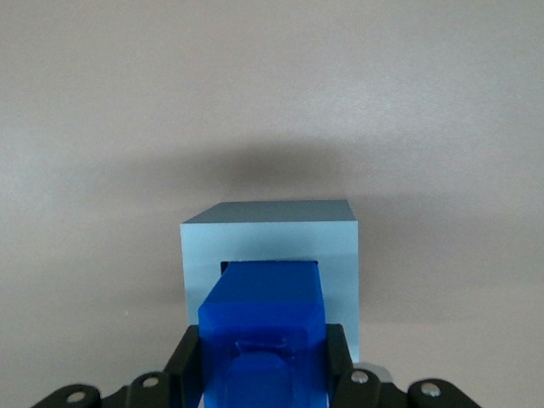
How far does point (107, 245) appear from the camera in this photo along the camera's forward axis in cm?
29.6

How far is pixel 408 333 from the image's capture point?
0.905 feet

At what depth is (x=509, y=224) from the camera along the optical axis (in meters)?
0.258

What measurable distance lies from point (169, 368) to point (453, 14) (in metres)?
0.263

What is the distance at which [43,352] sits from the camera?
0.313 meters

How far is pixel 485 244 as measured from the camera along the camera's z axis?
0.262 meters

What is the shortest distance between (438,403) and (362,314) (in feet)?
0.628

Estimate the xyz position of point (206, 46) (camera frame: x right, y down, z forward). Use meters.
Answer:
(-0.045, -0.108, 0.269)

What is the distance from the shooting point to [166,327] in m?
0.298

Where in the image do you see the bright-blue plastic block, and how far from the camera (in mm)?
(264, 336), 137 mm

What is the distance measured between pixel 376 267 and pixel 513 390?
13.4cm

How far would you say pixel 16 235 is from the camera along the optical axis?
0.304 m

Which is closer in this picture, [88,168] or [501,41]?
[501,41]

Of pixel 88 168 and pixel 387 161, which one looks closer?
pixel 387 161

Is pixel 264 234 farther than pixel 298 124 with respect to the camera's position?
No

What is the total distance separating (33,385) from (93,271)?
0.109 m

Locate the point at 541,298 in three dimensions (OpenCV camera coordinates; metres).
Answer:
(0.189, 0.066, 0.261)

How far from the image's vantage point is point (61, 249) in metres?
0.301
